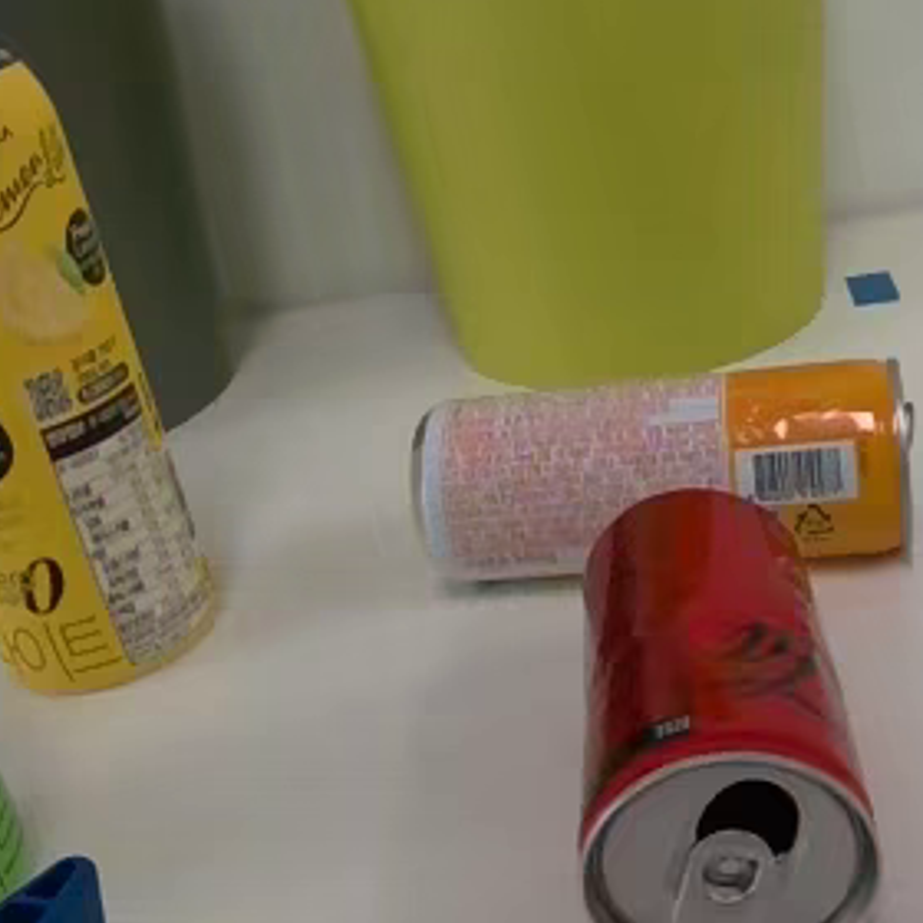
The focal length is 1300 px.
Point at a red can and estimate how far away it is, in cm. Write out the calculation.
Position in the image: (723, 786)
Endpoints: (588, 738), (848, 738)
Apparent span = 848 - 588 = 260 px
Physical span ≈ 4.7 cm
Distance from the camera = focal length · physical span / apparent span = 1300 · 4.7 / 260 = 23.5 cm
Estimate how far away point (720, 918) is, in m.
0.23
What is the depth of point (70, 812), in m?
0.32
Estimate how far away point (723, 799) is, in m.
0.22
